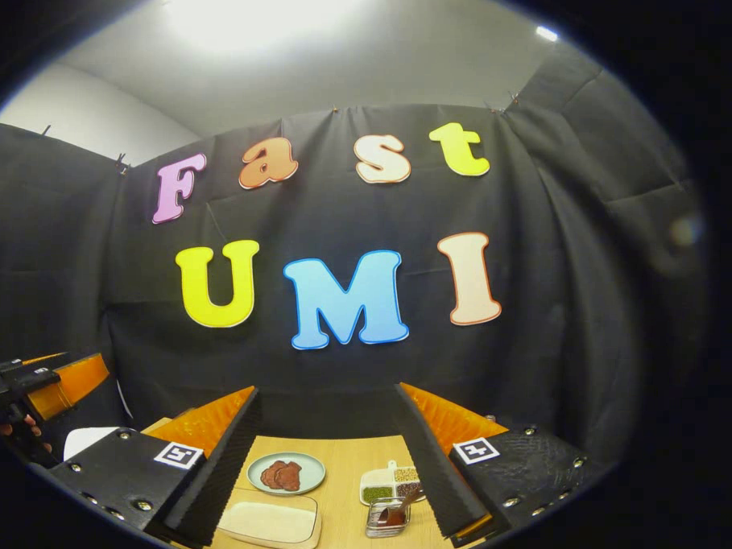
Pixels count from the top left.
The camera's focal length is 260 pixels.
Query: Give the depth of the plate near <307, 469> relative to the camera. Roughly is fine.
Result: 0.46 meters.
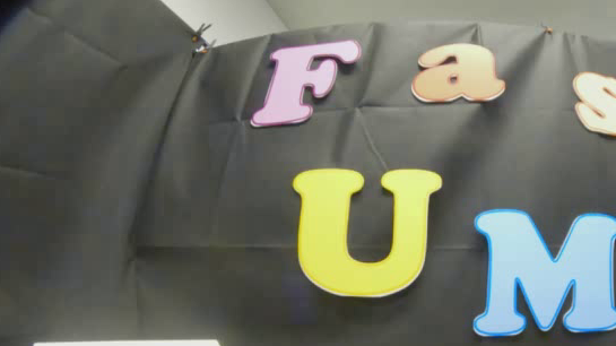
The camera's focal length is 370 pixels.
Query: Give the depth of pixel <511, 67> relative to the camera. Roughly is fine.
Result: 0.87 meters.
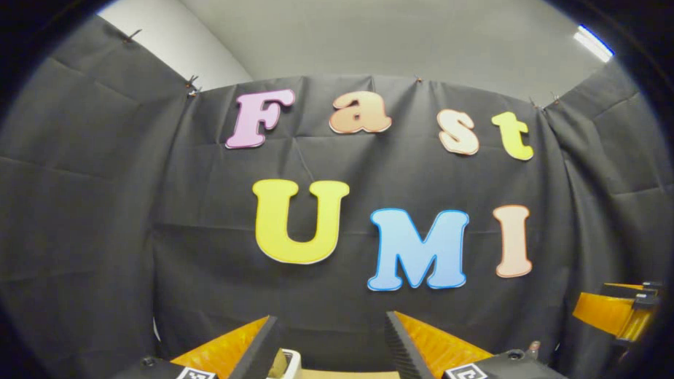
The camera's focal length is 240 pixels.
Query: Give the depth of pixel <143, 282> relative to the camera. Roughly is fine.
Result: 0.69 meters.
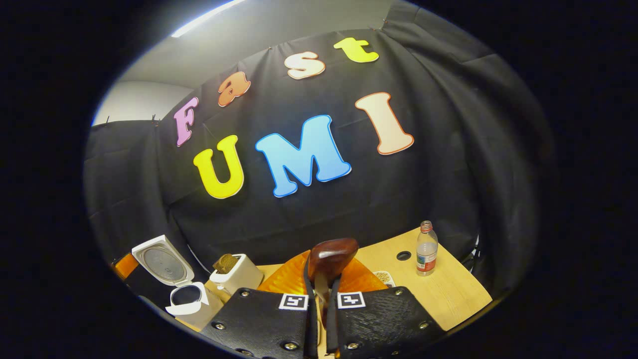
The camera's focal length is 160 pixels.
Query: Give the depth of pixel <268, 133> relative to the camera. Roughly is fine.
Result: 0.62 meters.
